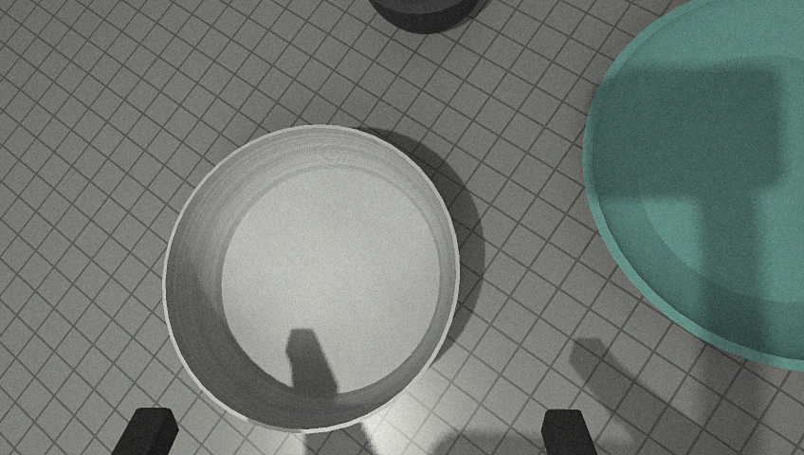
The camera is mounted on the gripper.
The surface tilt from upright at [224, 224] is 23 degrees.
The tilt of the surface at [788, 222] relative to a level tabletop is 0 degrees.
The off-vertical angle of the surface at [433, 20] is 6 degrees.
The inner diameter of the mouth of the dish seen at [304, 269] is 11 cm.
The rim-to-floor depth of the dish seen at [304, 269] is 3 cm.
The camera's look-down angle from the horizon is 76 degrees.
